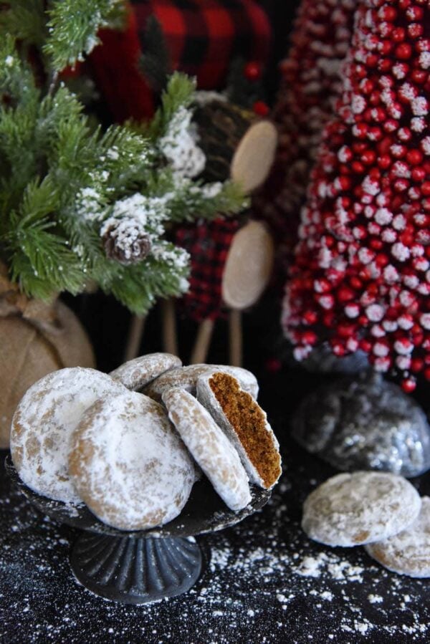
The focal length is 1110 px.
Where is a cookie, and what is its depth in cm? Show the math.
Location: (130, 463)
Opposite edges: (103, 400), (158, 525)
Apparent size = sqrt((158 - 103)^2 + (525 - 400)^2) = 137 px
Physical size ≈ 6.3 cm
Depth = focal length * physical size / apparent size = 1110 * 6.3 / 137 = 51.0 cm
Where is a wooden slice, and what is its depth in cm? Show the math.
Location: (247, 266)
Opposite edges: (236, 308), (259, 221)
Apparent size = sqrt((259 - 236)^2 + (308 - 221)^2) = 90 px
Physical size ≈ 5.6 cm
Depth = focal length * physical size / apparent size = 1110 * 5.6 / 90 = 69.1 cm
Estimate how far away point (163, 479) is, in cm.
51.7
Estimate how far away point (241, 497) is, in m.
0.517
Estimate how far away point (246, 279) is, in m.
0.694
